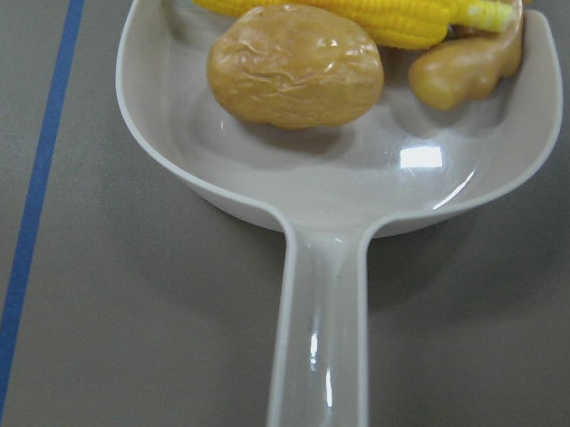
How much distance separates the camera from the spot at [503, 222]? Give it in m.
0.231 m

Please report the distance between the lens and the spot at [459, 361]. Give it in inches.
8.2 in

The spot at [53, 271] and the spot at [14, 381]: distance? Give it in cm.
5.6 cm

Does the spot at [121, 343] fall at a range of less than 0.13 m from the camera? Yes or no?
no

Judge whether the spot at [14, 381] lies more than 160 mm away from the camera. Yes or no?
yes

